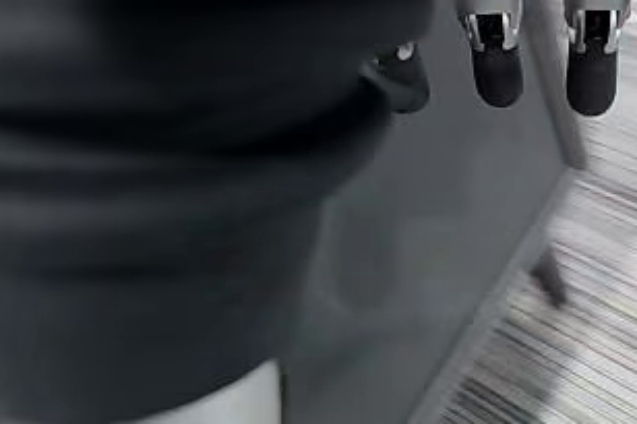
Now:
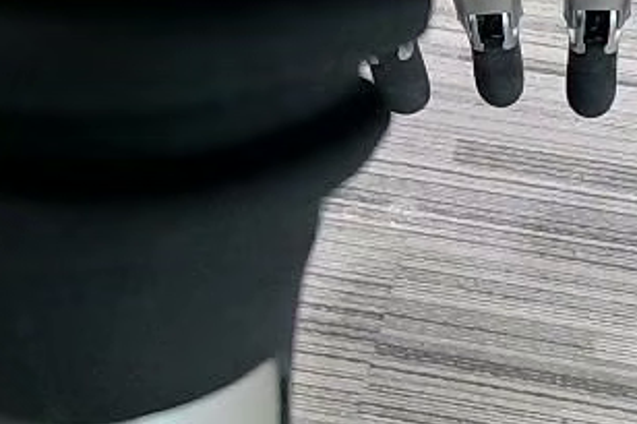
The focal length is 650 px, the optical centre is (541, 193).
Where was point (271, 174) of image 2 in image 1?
on the gripper
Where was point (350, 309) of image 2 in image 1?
out of view
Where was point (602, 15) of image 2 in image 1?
on the gripper
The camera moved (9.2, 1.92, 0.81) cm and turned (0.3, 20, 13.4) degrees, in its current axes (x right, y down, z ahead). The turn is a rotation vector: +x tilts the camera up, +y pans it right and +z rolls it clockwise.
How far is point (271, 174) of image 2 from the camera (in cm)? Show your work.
Same point in image 1: it moves with the camera, so can't triangulate
Estimated depth ~ 5.8 cm
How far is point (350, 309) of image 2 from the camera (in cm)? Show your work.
Same point in image 1: out of view, so can't triangulate
Estimated depth ~ 56.8 cm
